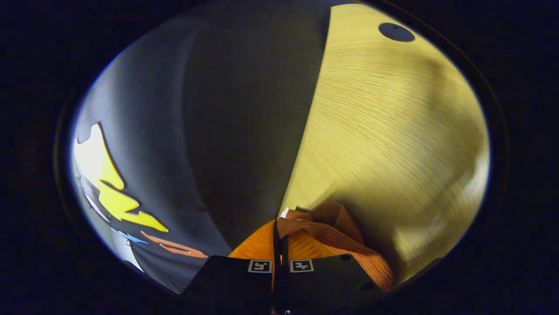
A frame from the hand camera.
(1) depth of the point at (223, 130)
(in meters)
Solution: 0.214 meters
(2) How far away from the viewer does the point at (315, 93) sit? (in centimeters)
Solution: 21.8 centimeters
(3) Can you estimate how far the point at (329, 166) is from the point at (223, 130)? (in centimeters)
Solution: 17.9 centimeters
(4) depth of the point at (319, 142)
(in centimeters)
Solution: 22.2 centimeters
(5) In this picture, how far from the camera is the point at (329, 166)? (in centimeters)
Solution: 19.5 centimeters
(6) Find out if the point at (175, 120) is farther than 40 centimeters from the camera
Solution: no
